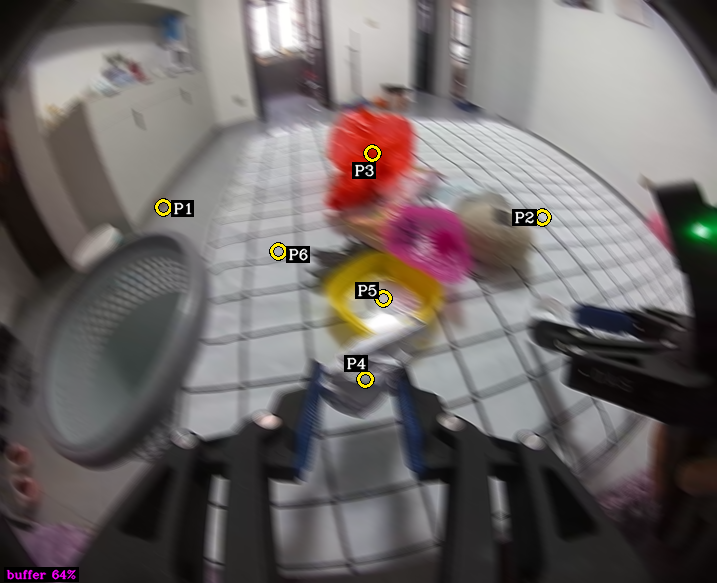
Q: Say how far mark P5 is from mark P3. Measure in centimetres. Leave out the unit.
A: 17.0
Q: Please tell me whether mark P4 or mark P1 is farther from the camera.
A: mark P1
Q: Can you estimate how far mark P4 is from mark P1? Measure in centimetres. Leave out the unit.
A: 177.1
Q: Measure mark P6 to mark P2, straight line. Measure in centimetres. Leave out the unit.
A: 31.4
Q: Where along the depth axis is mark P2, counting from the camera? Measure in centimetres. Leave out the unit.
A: 28.1
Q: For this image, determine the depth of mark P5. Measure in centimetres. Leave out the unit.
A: 20.6
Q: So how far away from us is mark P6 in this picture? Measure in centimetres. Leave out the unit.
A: 24.4
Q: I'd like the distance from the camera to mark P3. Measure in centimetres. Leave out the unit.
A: 26.8
